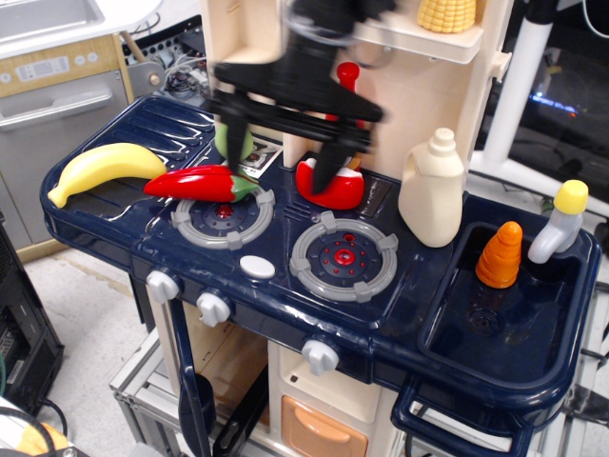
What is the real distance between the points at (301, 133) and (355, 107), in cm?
3.7
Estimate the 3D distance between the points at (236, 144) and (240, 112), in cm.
2.0
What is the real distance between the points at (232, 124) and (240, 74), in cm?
2.8
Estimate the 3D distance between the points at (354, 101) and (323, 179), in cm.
5.3
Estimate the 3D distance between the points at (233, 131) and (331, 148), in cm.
5.8
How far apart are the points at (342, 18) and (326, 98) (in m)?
0.05
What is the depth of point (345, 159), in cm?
34.5
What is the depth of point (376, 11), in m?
0.29
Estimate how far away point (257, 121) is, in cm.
34.0
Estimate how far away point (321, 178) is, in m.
0.36
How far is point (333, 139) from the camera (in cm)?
33.5
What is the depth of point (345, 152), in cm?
34.1
